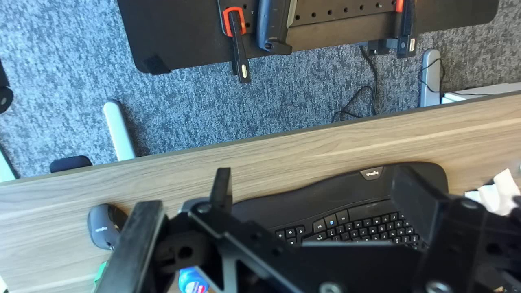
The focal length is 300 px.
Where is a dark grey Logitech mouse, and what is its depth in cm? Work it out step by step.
Pixel: (107, 217)
Opposite edges: (96, 245), (112, 205)
Apparent span = √((112 - 96)² + (245 - 205)²) = 43 px
True span ≈ 7.8 cm
Distance from the camera = focal length · true span / apparent span = 300 · 7.8 / 43 = 54.4 cm
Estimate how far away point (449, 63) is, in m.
1.356
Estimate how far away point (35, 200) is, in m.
0.521
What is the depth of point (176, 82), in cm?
118.5
